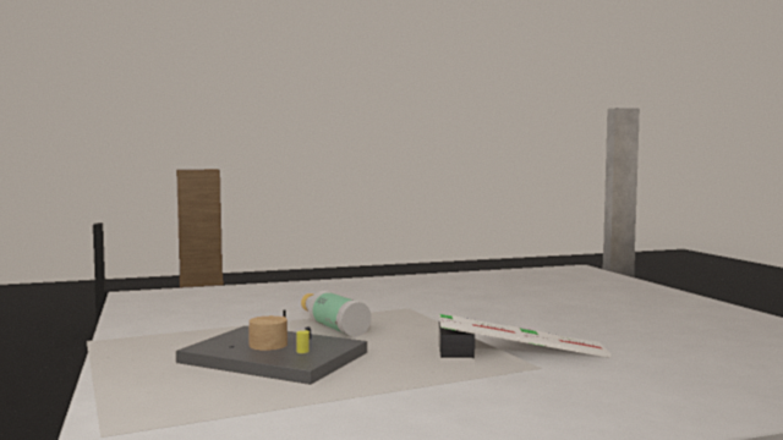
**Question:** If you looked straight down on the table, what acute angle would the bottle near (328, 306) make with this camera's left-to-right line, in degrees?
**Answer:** 55 deg

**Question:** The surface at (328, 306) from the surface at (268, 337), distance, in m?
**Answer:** 0.170 meters

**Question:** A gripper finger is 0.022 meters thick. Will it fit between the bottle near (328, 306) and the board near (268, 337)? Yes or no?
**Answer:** Yes

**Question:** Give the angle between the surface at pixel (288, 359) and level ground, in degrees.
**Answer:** 0 deg

